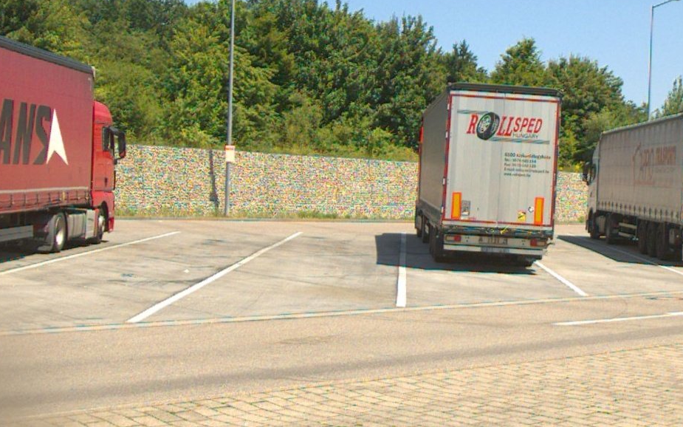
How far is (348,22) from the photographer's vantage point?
59612mm

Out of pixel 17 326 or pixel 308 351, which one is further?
pixel 17 326

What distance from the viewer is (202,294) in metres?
19.4

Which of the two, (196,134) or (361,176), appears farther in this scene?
(361,176)

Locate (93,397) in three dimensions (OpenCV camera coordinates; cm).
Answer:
(-189, 134, 929)

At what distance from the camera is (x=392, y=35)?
197ft

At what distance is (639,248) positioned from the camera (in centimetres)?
3878

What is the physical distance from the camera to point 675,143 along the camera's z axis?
107ft

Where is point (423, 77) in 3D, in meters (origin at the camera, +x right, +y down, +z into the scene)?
(4.20, -6.58, 60.78)

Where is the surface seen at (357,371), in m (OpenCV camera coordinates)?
(0.14, 1.38, 10.98)

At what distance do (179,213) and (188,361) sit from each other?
3588 centimetres

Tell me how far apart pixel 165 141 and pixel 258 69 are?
21.4 ft

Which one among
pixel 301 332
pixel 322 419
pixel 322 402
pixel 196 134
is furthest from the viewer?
pixel 196 134

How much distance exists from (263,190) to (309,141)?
6092 mm

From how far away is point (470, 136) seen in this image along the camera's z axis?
26462mm

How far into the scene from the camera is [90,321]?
15679mm

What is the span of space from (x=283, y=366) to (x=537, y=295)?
1165 centimetres

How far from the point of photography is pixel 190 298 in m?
18.7

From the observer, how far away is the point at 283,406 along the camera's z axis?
8263 mm

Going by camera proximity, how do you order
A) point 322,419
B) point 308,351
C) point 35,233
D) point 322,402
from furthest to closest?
point 35,233
point 308,351
point 322,402
point 322,419

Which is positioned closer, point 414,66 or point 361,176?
point 361,176

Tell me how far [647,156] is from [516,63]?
33.6m

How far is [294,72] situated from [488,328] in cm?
4146
